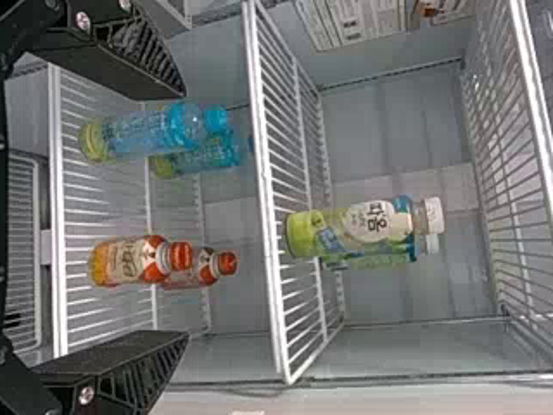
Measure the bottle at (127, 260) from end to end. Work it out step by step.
Real span ≈ 14.2 cm
Endpoints: (88, 264), (191, 256)
Apparent span = √((191 − 88)² + (264 − 256)²) = 103 px
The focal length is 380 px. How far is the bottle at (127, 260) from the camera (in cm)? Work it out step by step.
Depth = focal length × real span ÷ apparent span = 380 × 14.2 ÷ 103 = 52.4 cm
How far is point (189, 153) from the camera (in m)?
0.631
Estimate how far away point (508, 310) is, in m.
0.626
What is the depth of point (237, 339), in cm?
69.7
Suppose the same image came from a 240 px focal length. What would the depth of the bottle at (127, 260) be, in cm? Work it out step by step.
Depth = focal length × real span ÷ apparent span = 240 × 14.2 ÷ 103 = 33.1 cm
